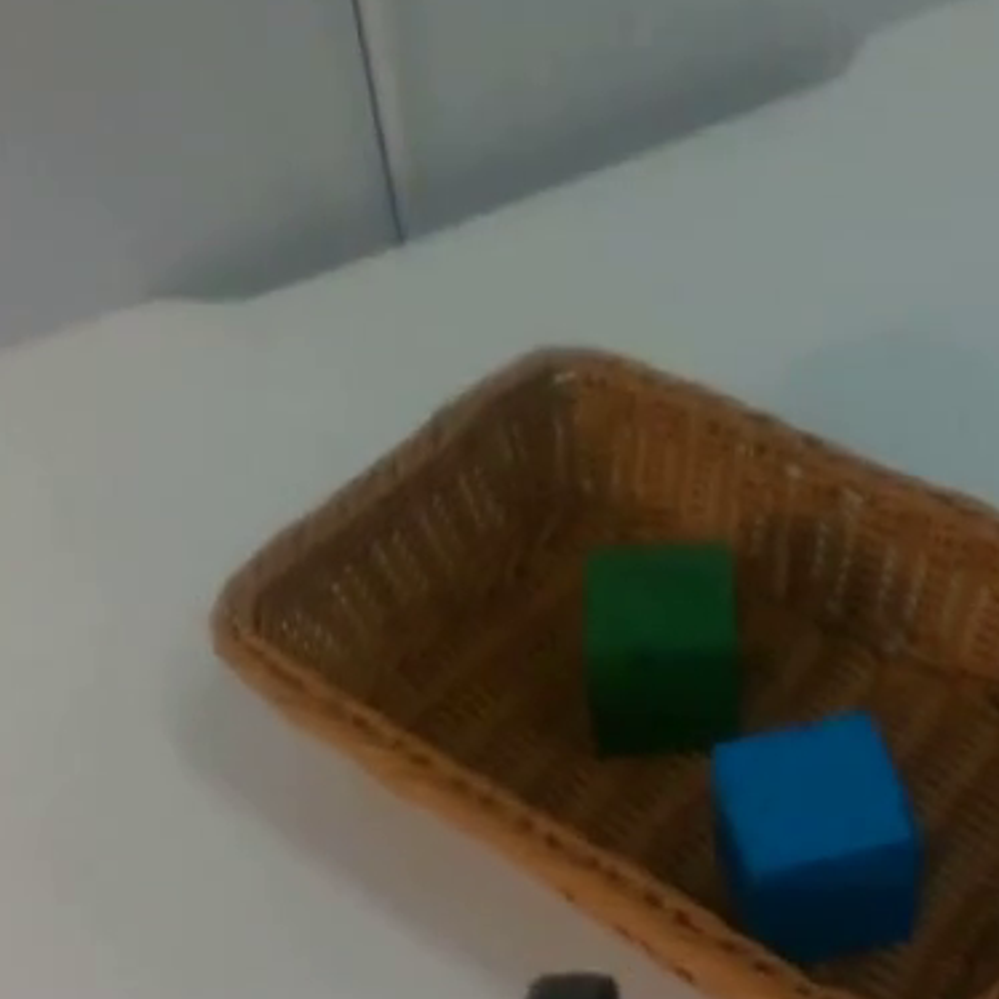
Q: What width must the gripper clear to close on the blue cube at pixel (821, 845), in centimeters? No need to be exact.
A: 6 cm
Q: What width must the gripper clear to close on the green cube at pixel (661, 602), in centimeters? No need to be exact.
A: 5 cm
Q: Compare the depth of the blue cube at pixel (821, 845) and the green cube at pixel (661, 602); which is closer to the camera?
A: the blue cube
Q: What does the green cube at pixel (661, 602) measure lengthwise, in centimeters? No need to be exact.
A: 7 cm
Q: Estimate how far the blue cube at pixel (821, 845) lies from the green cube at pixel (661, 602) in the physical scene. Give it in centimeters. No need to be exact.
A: 11 cm
